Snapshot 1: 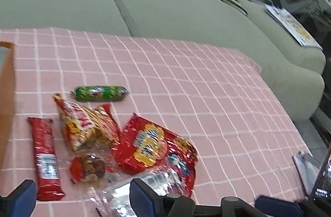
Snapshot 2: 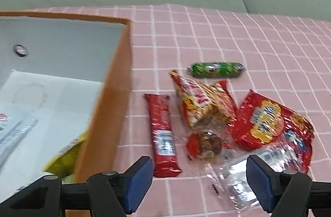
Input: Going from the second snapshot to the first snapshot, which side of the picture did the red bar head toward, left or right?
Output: left
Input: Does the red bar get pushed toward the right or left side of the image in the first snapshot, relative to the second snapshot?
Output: left
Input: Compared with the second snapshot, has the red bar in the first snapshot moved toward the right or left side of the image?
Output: left
